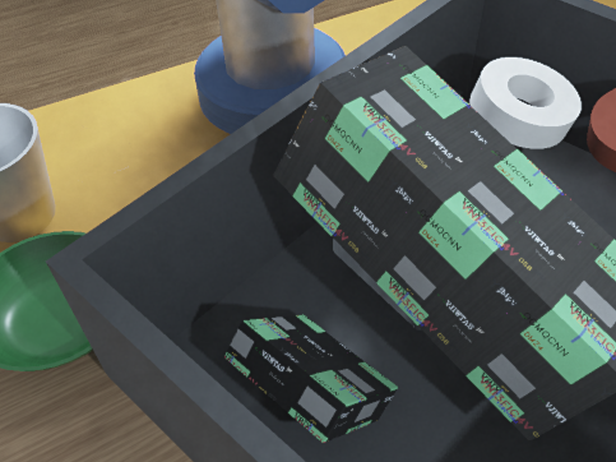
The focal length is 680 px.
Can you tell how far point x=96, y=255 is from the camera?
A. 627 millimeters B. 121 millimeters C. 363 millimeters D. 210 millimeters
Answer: C
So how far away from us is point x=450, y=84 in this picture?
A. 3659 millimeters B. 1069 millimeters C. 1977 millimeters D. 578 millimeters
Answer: D
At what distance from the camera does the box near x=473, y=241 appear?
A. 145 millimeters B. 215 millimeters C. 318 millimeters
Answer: C
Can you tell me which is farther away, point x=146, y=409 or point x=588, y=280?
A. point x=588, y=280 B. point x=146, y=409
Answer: B
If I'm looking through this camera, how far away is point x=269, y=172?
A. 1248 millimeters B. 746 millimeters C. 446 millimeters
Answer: C
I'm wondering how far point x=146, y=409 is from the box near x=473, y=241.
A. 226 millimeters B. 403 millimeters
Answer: A
